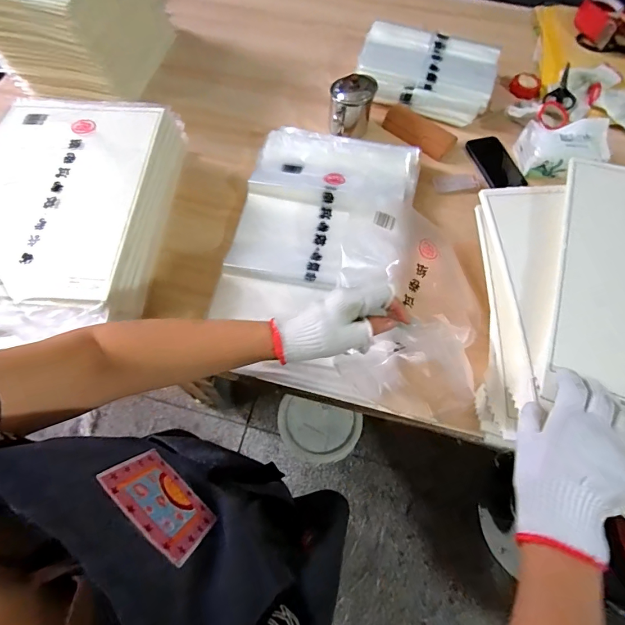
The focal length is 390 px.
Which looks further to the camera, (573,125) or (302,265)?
(573,125)

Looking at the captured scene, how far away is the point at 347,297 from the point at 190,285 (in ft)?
1.169

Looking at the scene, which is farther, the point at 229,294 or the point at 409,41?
the point at 409,41

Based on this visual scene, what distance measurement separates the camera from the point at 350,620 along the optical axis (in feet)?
3.738

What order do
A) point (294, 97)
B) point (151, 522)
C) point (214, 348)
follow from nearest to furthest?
point (151, 522)
point (214, 348)
point (294, 97)

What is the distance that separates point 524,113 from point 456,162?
191 mm

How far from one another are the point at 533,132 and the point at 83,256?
2.773 feet

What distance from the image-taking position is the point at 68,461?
10.10 inches

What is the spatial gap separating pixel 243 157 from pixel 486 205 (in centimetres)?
48.2

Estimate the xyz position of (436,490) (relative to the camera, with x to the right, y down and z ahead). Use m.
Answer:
(0.412, 0.588, 1.282)

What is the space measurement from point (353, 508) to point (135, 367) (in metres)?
1.098

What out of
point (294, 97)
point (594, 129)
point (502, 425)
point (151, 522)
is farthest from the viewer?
point (294, 97)

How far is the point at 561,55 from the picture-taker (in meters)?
0.959

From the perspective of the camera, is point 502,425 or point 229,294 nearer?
point 502,425

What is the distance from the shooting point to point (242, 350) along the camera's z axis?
41.0 cm

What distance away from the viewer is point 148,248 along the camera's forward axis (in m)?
0.612

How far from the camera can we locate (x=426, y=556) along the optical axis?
1216 mm

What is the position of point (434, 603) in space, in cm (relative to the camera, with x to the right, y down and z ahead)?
(36.5, 87.2, 116.2)

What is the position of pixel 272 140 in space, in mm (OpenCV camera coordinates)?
(-81, -351, 791)

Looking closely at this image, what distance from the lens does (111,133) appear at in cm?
65.0

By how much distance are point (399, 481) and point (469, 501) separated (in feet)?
0.734

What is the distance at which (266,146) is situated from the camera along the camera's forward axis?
78.7cm

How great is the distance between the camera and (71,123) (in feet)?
2.168
